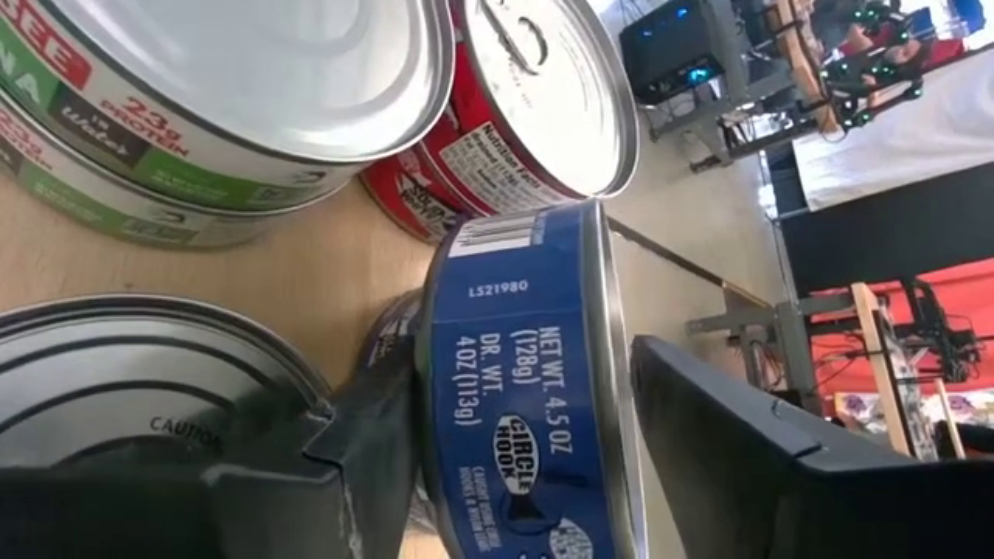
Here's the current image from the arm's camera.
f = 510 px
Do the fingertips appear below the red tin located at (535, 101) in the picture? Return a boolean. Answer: True.
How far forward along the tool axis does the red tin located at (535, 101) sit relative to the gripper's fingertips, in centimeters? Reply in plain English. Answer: Still 6.2 cm.
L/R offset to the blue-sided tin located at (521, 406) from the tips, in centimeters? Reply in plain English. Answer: It's 0.6 cm to the left.
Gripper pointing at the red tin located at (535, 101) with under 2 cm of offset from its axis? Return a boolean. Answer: false
